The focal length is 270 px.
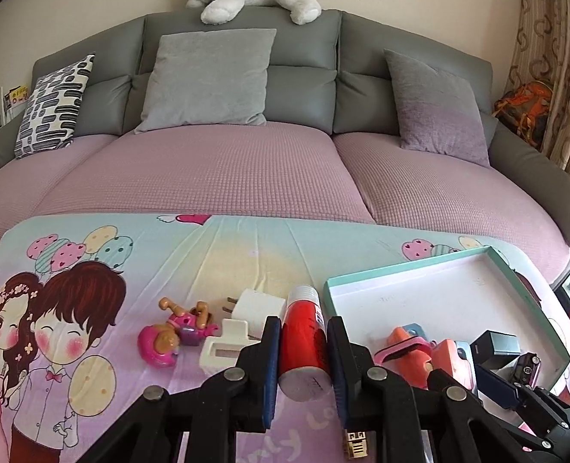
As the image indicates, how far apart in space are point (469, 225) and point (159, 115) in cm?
85.0

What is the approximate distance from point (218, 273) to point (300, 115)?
2.311 ft

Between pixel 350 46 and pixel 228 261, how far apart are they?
3.131ft

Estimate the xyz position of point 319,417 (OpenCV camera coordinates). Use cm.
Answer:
(2.7, 15.3, 17.8)

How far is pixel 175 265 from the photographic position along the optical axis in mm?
294

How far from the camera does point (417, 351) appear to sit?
18.7 centimetres

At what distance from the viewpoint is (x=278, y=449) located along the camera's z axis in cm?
15.5

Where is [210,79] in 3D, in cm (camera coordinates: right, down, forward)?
(-22.3, -45.2, 66.7)

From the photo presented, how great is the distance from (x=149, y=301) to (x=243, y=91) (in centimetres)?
65.9

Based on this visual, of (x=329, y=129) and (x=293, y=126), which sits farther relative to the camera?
(x=329, y=129)

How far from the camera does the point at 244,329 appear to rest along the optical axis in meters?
0.215

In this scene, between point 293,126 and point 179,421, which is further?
point 293,126

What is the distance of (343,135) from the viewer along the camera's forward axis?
868 millimetres

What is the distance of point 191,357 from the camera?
212 millimetres

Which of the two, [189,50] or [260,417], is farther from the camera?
[189,50]

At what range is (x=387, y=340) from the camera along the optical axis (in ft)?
0.747

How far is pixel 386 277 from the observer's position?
283 mm

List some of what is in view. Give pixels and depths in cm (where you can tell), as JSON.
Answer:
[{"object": "white charger", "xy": [257, 305], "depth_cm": 23.9}, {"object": "white cap", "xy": [304, 294]}, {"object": "white plastic holder", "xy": [223, 343], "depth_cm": 20.8}]
